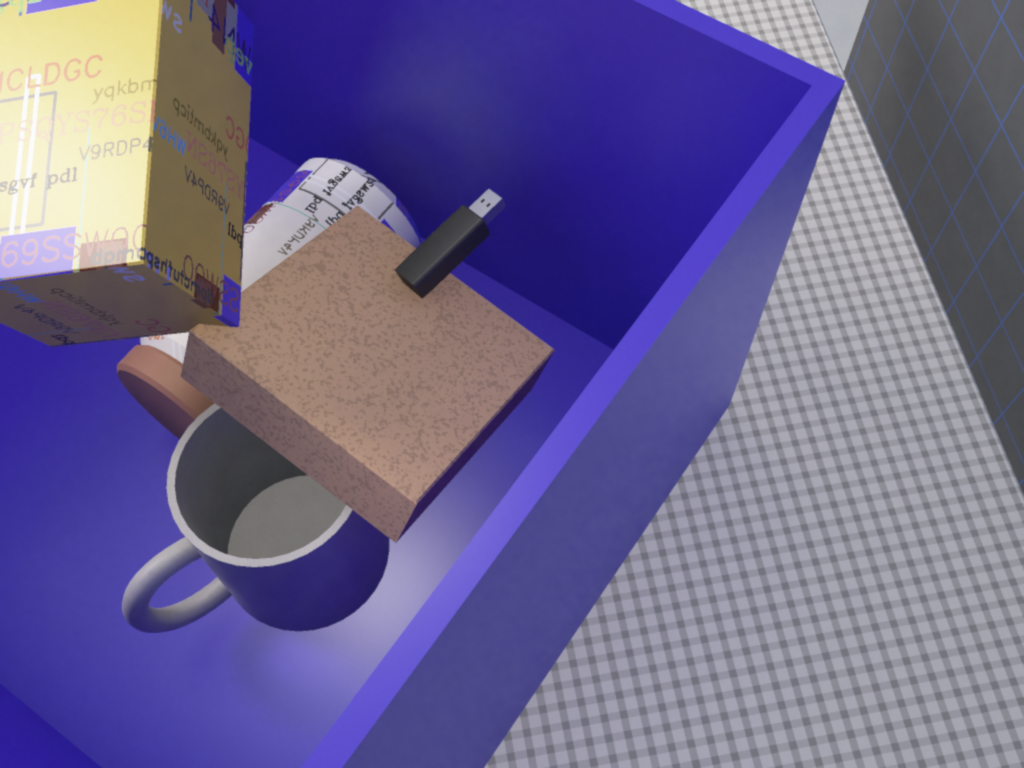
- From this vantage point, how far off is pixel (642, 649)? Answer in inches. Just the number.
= 18.9
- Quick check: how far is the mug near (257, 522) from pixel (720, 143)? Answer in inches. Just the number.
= 10.4
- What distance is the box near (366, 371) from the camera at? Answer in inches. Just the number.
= 16.2
